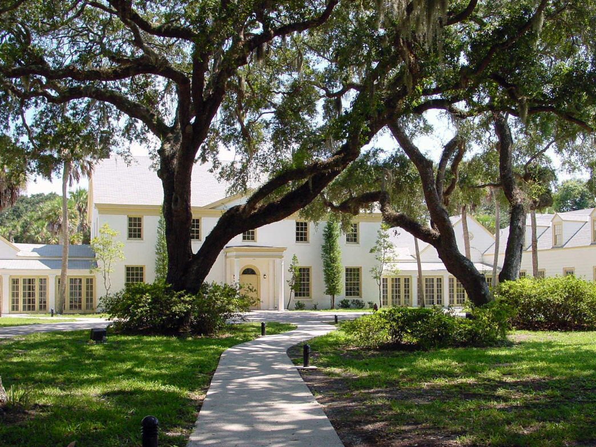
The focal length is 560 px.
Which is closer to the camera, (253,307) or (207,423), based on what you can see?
(207,423)

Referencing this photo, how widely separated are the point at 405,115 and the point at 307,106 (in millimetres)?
3264

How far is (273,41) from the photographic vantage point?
15.3 m

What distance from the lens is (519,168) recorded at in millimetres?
21280

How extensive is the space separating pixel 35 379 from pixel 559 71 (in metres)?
12.5

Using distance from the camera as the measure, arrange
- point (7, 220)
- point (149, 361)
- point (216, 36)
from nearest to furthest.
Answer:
point (149, 361) → point (216, 36) → point (7, 220)

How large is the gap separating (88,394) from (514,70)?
35.7 feet

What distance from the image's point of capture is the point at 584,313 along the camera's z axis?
16.4m

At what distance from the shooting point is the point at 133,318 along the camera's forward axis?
15214 millimetres

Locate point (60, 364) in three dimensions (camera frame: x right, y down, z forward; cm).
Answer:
(-416, 247, 995)

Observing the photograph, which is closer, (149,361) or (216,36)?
(149,361)

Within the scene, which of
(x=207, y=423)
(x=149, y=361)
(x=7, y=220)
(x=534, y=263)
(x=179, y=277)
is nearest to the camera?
(x=207, y=423)

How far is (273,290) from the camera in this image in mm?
31478

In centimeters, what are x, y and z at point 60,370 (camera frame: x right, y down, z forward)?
(-388, 241, 928)

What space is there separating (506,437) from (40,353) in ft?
30.7

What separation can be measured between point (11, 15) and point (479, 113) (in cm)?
1173

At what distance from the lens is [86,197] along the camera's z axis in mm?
46112

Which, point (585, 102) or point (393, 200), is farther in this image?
point (393, 200)

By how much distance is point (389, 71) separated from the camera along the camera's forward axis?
13.6m

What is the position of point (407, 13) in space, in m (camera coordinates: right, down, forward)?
(2.17, -4.15, 11.05)

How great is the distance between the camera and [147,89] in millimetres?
17732

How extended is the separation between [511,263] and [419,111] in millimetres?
6221

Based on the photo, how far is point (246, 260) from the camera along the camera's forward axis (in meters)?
31.1
